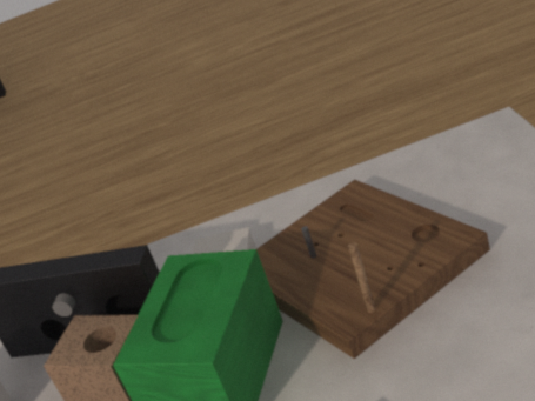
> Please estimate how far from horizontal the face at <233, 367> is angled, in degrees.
90
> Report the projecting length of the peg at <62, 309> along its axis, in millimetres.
10
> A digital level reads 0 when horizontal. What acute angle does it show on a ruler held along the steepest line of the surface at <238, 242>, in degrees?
0
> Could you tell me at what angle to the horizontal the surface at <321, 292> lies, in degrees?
0
